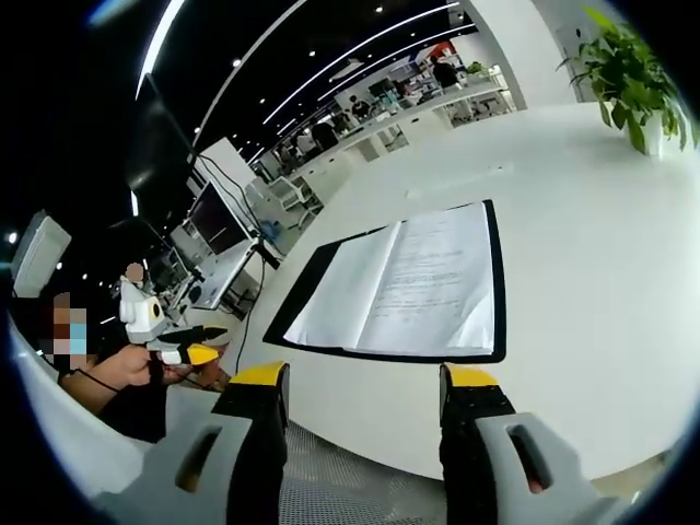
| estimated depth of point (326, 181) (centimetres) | 283.7 |
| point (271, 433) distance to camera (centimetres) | 6.2 |
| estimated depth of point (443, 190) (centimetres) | 51.0 |
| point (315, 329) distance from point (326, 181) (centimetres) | 275.2 |
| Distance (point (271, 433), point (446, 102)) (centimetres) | 259.8 |
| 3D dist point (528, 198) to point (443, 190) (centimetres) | 22.1 |
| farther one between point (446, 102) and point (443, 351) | point (446, 102) |
